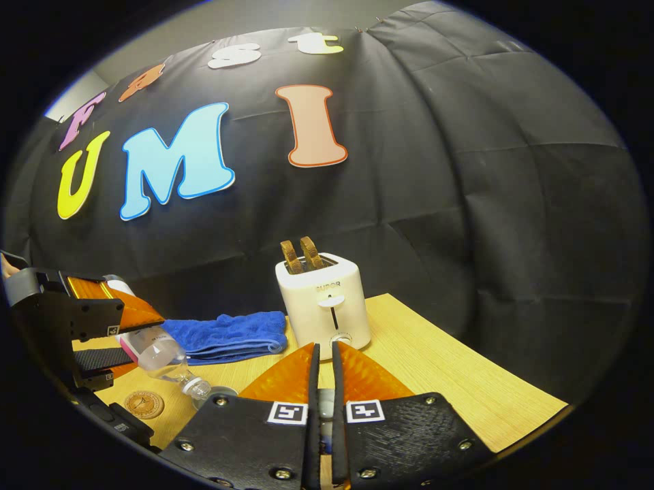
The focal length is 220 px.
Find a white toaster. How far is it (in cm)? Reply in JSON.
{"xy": [323, 295], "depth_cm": 29.3}
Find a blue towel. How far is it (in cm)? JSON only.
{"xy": [229, 339], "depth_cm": 36.7}
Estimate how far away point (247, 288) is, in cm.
50.3
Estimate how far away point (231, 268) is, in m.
0.486
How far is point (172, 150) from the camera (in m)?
0.402
